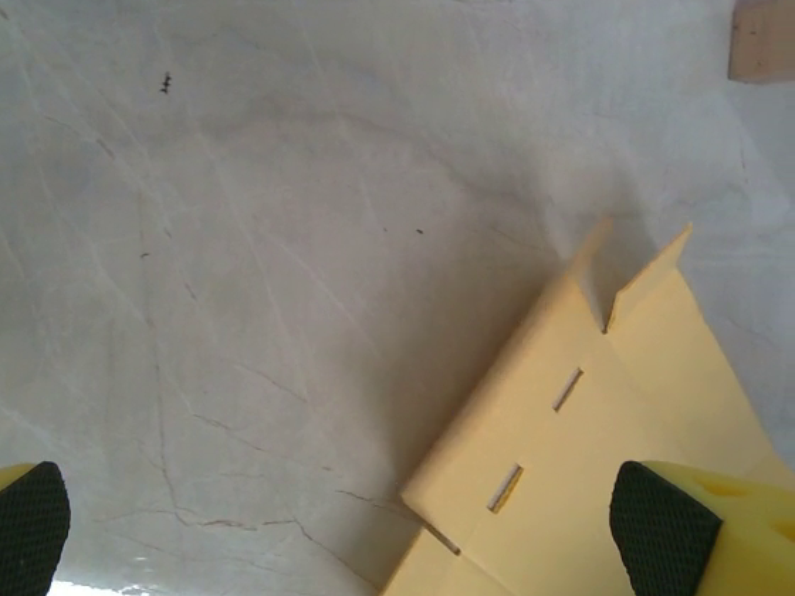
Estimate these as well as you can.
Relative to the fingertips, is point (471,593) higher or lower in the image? lower
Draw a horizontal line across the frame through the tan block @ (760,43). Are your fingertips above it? no
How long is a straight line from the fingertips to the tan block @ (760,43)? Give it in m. 0.264 m
